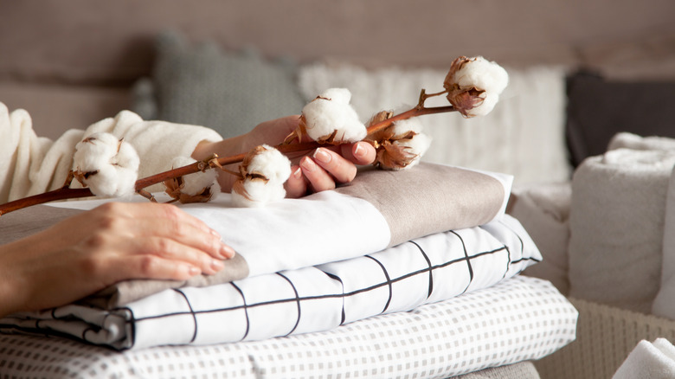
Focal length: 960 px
What gripper opening do I need for the dried cotton pod @ (106, 165) in meters? Leave out the unit. Answer: 0.07
the gray pillow @ (217, 86) or the dried cotton pod @ (106, 165) nearer to camera Answer: dried cotton pod
How far apart are the dried cotton pod @ (106, 165) and the gray pillow @ (217, 86) in real space, point to point in meters? Leave out the unit. Answer: 1.10
